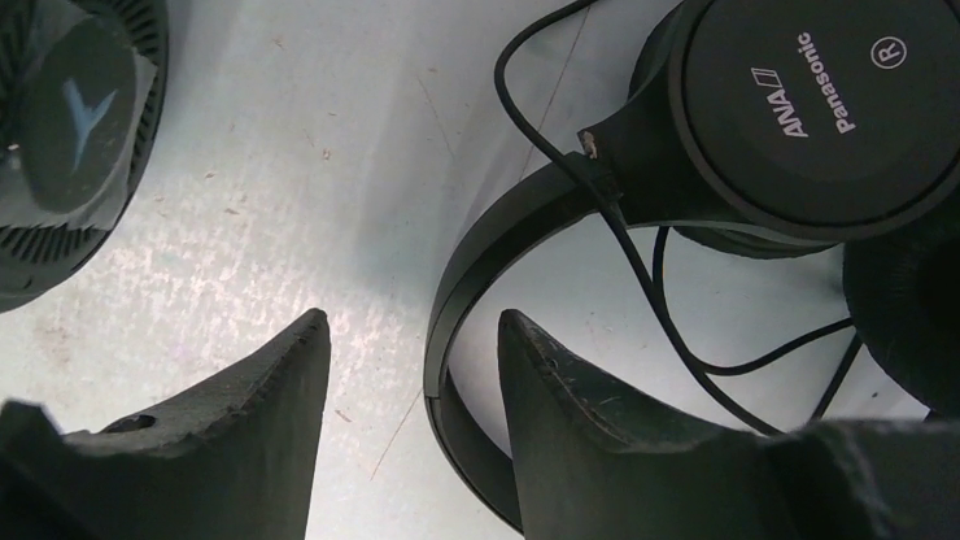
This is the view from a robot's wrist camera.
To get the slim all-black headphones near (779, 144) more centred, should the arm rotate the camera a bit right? yes
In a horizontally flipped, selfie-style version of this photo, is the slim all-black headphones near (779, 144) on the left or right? left
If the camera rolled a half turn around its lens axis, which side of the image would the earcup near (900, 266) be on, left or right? left
